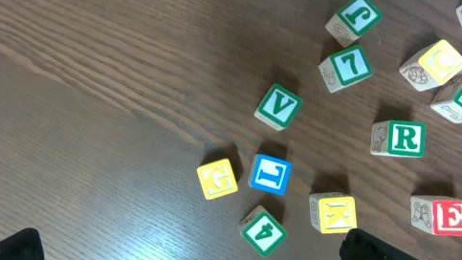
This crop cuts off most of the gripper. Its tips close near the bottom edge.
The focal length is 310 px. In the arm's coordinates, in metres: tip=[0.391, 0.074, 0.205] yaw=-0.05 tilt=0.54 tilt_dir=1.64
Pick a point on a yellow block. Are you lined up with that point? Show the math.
Yellow block: at (215, 172)
Spot straight below the gripper: (201, 191)
Offset right in the image ≈ 0.013 m
Offset up in the image ≈ 0.017 m
Image right, in the arm's axes = (cos(yaw), sin(yaw)) = (cos(-0.05), sin(-0.05)) = (0.999, -0.050)
Image up, in the arm's axes = (-sin(yaw), cos(yaw)) = (0.050, 0.999)
Move = offset right * image right + offset up * image up = 0.013 * (0.999, -0.050) + 0.017 * (0.050, 0.999) = (0.014, 0.016) m
Target = tip + move = (0.391, 0.074) + (0.014, 0.016) = (0.405, 0.090) m
Length of the move = sqrt(0.014^2 + 0.016^2) = 0.021 m
Lined up (within 0.02 m)? 0.021 >= 0.02, so no
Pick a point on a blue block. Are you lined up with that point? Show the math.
Blue block: at (270, 170)
Spot straight below the gripper: (201, 191)
Offset right in the image ≈ 0.060 m
Offset up in the image ≈ 0.019 m
Image right, in the arm's axes = (cos(yaw), sin(yaw)) = (cos(-0.05), sin(-0.05)) = (0.999, -0.050)
Image up, in the arm's axes = (-sin(yaw), cos(yaw)) = (0.050, 0.999)
Move = offset right * image right + offset up * image up = 0.060 * (0.999, -0.050) + 0.019 * (0.050, 0.999) = (0.061, 0.016) m
Target = tip + move = (0.391, 0.074) + (0.061, 0.016) = (0.452, 0.090) m
Length of the move = sqrt(0.061^2 + 0.016^2) = 0.063 m
Lined up (within 0.02 m)? 0.063 >= 0.02, so no
